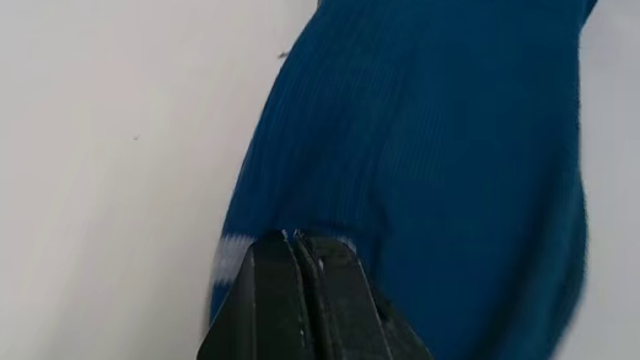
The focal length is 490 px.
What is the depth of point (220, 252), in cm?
10.9
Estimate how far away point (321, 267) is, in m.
0.073
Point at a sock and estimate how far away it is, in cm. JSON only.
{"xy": [415, 138], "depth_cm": 11.7}
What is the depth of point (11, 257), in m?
0.118
